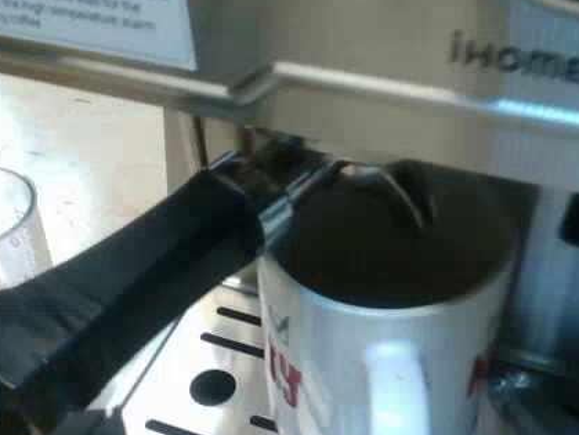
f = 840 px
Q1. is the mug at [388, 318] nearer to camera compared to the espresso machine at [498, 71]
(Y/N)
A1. N

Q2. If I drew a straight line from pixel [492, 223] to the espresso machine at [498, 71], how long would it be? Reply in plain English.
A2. distance from pixel [492, 223] to the espresso machine at [498, 71] is roughly 12.2 centimetres

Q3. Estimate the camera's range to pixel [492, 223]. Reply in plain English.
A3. Pixel [492, 223] appears at a camera distance of 26.0 centimetres.

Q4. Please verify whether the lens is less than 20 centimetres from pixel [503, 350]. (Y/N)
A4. N

